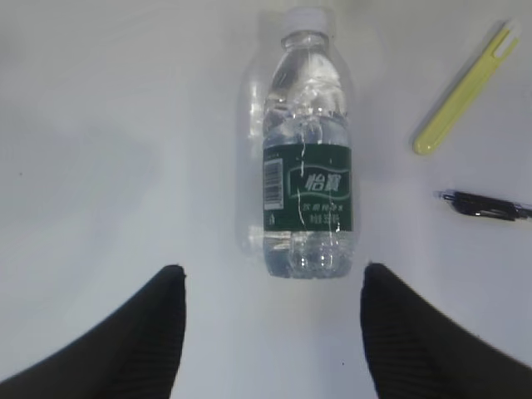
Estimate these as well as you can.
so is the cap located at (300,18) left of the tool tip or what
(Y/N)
N
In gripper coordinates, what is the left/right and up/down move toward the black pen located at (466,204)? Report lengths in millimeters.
146 millimeters to the right, then 50 millimeters down
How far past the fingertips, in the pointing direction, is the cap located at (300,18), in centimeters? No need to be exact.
20 centimeters
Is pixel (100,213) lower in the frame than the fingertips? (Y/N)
N
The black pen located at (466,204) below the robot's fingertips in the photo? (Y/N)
N
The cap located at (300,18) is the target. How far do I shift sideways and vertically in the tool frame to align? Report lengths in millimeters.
19 millimeters to the right, then 79 millimeters up
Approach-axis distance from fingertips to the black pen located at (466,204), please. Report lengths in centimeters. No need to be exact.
18 centimeters
